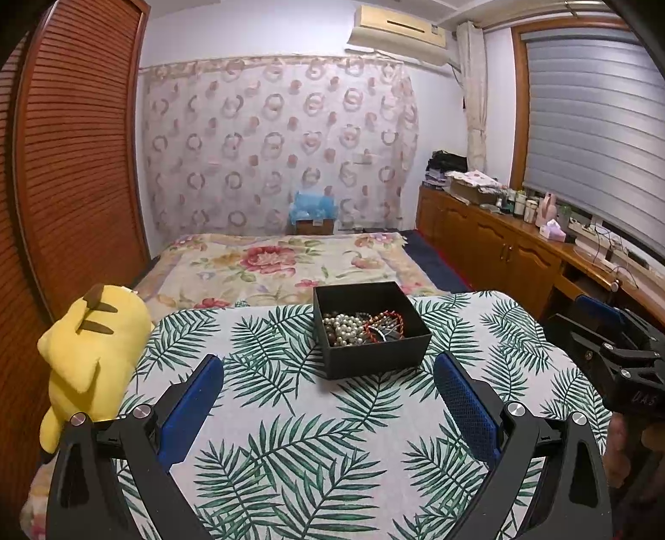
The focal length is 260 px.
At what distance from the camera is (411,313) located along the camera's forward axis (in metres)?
0.343

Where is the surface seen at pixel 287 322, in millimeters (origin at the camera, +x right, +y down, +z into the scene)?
(-68, 79, 390)

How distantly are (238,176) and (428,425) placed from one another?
2093mm

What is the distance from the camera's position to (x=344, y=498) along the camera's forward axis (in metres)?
0.167

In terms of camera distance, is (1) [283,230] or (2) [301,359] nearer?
(2) [301,359]

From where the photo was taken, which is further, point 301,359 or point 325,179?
point 325,179

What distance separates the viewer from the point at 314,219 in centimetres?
201.9

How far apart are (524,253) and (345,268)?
103.2 centimetres

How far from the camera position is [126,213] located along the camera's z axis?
2.977 feet

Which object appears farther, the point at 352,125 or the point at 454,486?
the point at 352,125

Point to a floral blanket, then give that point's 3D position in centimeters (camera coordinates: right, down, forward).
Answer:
(278, 264), at (-24.8, -2.6, 119.2)

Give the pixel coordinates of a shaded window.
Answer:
(598,128)

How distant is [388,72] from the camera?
5.676 feet

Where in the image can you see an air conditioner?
[397, 32]

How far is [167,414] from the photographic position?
0.204 feet

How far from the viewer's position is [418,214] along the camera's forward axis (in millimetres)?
2329

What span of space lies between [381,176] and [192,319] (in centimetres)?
206.1

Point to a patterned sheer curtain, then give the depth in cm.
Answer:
[278,145], 188.7 cm

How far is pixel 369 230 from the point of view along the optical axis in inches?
90.82

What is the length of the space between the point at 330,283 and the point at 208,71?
6.340 ft

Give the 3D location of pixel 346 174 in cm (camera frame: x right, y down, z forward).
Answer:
(11.7, -80.0, 209.8)
